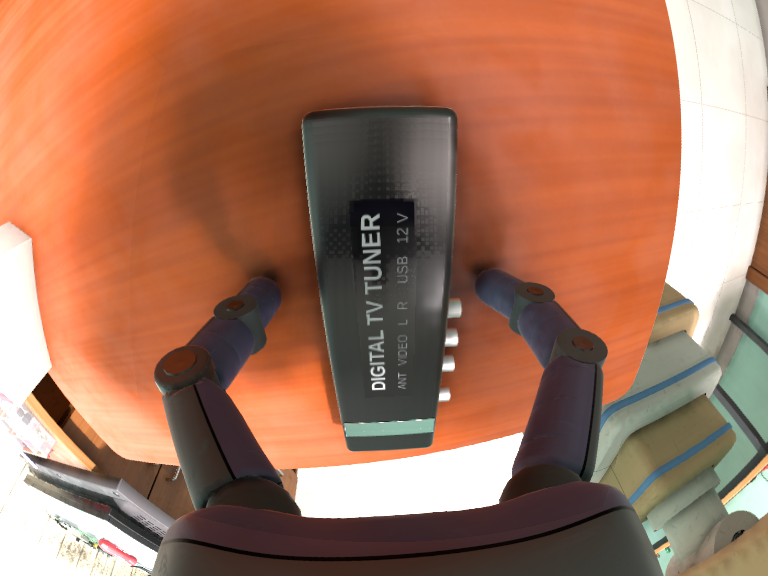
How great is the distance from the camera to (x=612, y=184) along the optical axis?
125 millimetres

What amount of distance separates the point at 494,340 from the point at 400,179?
0.347 ft

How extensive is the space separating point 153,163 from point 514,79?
0.158 meters

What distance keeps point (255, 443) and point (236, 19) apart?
14.6cm

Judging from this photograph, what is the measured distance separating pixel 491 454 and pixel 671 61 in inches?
61.71

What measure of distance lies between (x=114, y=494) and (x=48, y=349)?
34.4 centimetres

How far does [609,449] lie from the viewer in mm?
333

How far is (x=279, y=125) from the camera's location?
0.110m

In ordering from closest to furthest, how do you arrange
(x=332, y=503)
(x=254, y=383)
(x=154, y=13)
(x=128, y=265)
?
(x=154, y=13), (x=128, y=265), (x=254, y=383), (x=332, y=503)

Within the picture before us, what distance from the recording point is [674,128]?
0.108 m

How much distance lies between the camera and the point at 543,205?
0.426ft

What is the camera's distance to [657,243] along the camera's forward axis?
0.460ft

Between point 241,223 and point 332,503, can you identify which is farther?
point 332,503

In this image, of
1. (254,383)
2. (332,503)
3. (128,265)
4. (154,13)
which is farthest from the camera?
(332,503)

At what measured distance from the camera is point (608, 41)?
91mm

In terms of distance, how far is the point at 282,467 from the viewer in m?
0.220

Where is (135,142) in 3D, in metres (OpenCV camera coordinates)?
(-0.112, -0.066, 0.106)

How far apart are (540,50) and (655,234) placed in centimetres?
12.0

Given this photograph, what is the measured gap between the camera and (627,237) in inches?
5.44

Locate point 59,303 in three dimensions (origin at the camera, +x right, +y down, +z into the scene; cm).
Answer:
(-22.3, 1.1, 14.2)

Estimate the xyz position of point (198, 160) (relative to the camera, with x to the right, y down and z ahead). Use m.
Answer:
(-0.078, -0.054, 0.114)

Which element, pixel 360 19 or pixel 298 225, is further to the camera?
pixel 298 225

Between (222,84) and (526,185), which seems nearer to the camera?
(222,84)
